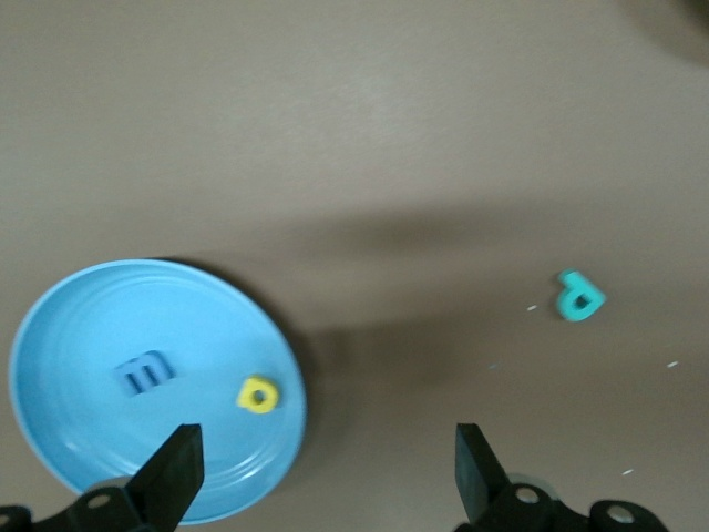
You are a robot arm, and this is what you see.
<question>Give the 3D distance separating the blue plate at column 67, row 334 and the spot at column 72, row 108. (Unit: metres) No need to be exact.</question>
<answer>0.15 m</answer>
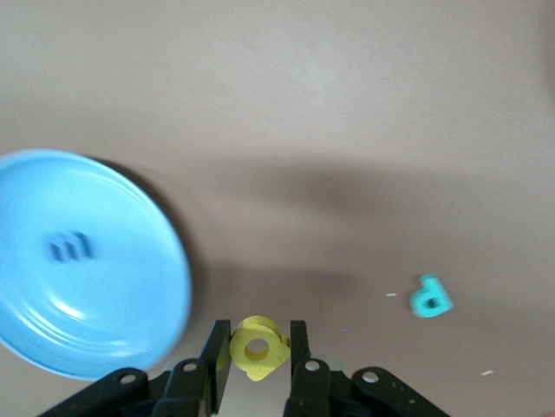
<question>Give the 3D distance separating the spot at column 348, row 298 and the blue plate at column 131, row 330. (Unit: metres) No need to be exact.</question>
<answer>0.19 m</answer>
